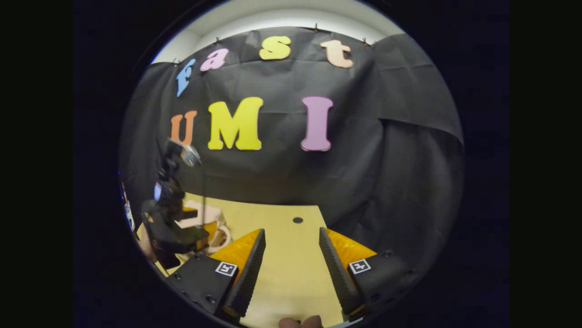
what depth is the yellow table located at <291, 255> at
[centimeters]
Roughly 54 centimetres from the viewpoint.

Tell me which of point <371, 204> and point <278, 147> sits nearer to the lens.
Point <278, 147> is nearer.

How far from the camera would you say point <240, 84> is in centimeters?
Maybe 67 centimetres.

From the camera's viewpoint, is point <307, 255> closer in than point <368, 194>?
Yes

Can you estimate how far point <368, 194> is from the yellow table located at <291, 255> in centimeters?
They're about 69 centimetres apart.

